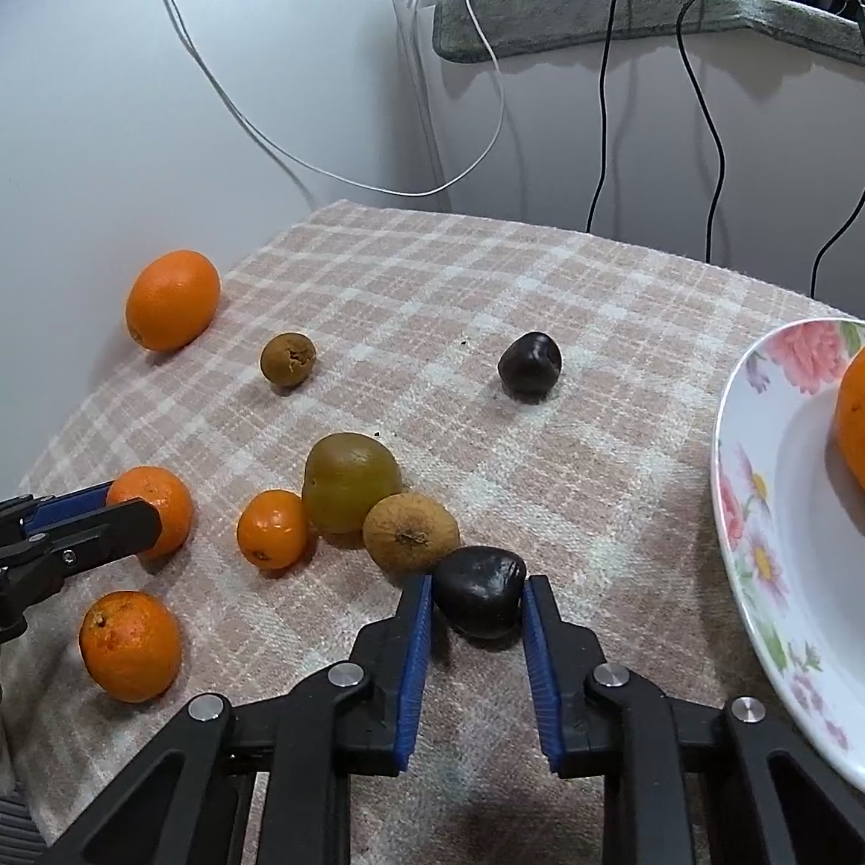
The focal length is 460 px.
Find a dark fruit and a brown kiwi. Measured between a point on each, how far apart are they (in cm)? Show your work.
Dark fruit: pixel (528, 364), depth ≈ 16.4 cm
Brown kiwi: pixel (409, 532), depth ≈ 12.3 cm
Difference across the image ≈ 6.7 cm
Depth difference = 16.4 - 12.3 = 4.1 cm
Distance = √(difference across the image² + depth difference²) = √(6.7² + 4.1²) = 7.9 cm
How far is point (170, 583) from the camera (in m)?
0.147
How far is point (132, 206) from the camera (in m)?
0.230
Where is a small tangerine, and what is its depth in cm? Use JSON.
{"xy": [272, 528], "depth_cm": 13.2}
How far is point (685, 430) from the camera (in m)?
0.154
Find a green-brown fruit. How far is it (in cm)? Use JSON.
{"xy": [348, 481], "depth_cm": 13.5}
